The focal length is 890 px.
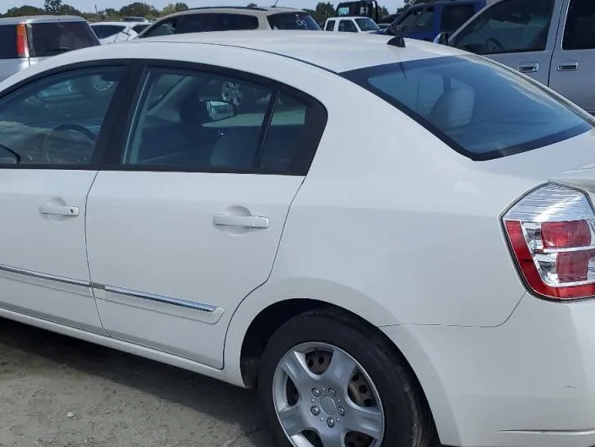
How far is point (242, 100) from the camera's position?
357 cm

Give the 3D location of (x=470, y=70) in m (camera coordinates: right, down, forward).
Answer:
(0.75, -0.66, 3.93)

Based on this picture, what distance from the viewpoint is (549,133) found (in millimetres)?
3563

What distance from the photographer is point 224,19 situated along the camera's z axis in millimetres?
13673

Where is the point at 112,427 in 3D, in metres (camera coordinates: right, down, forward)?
(-0.82, 0.91, 3.91)

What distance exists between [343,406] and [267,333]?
0.46 meters

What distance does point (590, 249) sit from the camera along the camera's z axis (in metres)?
2.82

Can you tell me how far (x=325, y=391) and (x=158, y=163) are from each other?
1203 mm

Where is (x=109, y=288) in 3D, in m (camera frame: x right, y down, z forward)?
(-0.81, 0.28, 3.83)

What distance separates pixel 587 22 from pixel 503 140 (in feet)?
16.1

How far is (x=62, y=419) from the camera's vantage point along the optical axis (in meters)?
4.01

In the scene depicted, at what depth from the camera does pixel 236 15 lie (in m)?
13.4

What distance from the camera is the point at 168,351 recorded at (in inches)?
149

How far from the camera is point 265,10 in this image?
45.0 feet

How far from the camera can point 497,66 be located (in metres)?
4.19

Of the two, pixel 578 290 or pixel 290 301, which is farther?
pixel 290 301

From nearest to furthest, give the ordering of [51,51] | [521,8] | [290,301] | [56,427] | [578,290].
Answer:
1. [578,290]
2. [290,301]
3. [56,427]
4. [521,8]
5. [51,51]

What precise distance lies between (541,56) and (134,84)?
16.2 ft

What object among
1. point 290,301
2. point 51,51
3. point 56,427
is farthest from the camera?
point 51,51

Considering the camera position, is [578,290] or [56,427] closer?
[578,290]

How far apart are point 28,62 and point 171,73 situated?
9616mm

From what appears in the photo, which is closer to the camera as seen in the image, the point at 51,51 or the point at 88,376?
the point at 88,376

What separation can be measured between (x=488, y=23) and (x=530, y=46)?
575mm
